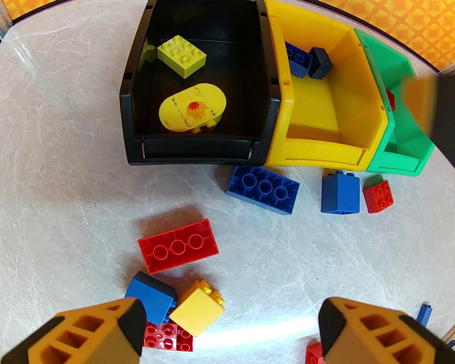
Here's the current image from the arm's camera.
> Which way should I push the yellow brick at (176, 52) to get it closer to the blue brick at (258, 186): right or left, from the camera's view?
right
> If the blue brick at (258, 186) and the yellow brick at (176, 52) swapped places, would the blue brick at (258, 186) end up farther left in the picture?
yes
